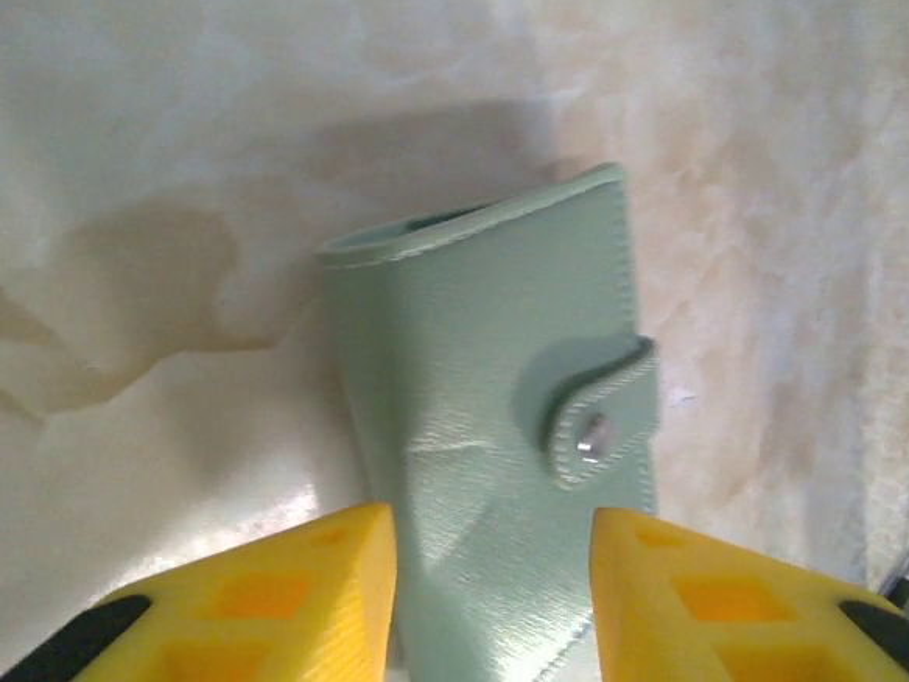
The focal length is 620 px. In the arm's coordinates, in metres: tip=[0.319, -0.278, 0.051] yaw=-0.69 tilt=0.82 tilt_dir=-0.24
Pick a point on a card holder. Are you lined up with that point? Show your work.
Card holder: pixel (484, 450)
Going straight down, the gripper lands at: (428, 503)
Gap right in the image ≈ 0.012 m
Gap up in the image ≈ 0.007 m
Image right, in the arm's axes = (cos(yaw), sin(yaw)) = (cos(-0.69), sin(-0.69)) = (0.771, -0.637)
Image up, in the arm's axes = (-sin(yaw), cos(yaw)) = (0.637, 0.771)
Move = gap right × image right + gap up × image up = 0.012 × (0.771, -0.637) + 0.007 × (0.637, 0.771) = (0.014, -0.002) m
Goal = tip + move = (0.319, -0.278) + (0.014, -0.002) = (0.333, -0.280) m
Distance to move = √(0.014² + (-0.002)²) = 0.014 m
Lined up (within 0.02 m)? 0.014 < 0.02, so yes
